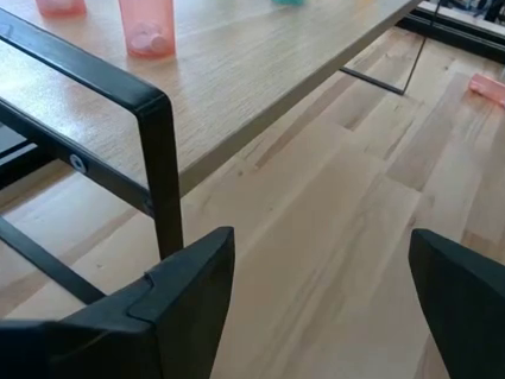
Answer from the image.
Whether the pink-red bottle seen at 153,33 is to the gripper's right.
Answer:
no
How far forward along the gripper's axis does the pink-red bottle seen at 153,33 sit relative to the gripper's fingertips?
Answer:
92 millimeters
